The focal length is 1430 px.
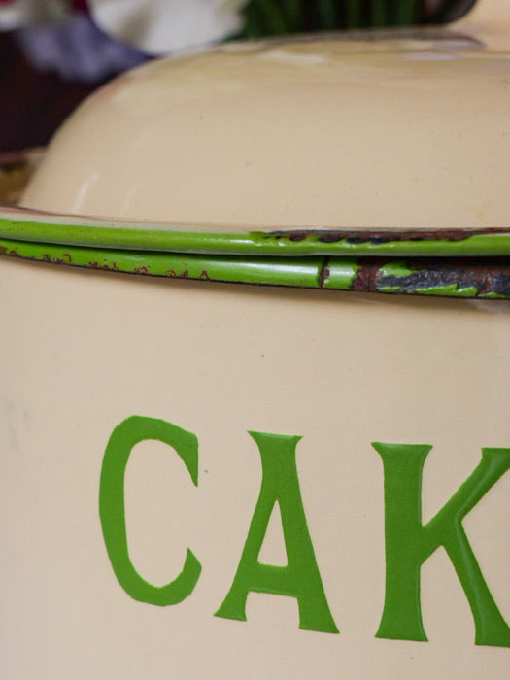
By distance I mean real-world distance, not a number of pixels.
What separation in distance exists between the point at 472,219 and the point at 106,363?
104 mm

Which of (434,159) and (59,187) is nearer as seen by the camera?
(434,159)

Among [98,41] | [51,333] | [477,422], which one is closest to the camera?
[477,422]

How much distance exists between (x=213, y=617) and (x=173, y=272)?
9cm

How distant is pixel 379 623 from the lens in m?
0.34

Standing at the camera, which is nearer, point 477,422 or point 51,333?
point 477,422

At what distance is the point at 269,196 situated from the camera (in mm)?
351

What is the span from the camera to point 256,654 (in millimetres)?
356

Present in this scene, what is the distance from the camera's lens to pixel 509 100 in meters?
0.35

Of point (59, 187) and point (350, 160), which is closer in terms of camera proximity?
point (350, 160)

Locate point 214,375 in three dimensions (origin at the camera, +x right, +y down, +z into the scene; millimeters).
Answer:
(-10, 9, 350)

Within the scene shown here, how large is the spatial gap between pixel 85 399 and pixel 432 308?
4.1 inches

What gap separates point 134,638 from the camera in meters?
0.38

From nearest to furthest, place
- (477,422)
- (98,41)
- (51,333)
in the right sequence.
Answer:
1. (477,422)
2. (51,333)
3. (98,41)

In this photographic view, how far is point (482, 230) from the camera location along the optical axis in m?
0.31

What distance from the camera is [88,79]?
2.73 ft

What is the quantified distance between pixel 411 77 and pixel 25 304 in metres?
0.12

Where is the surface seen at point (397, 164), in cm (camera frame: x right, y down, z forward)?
(3, -4, 34)

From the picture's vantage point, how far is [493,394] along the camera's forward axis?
324mm

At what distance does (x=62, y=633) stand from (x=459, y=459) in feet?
0.44

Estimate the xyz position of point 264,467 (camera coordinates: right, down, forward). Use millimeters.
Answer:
(2, 31, 346)

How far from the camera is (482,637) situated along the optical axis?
1.10 ft

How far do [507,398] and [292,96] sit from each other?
10 centimetres
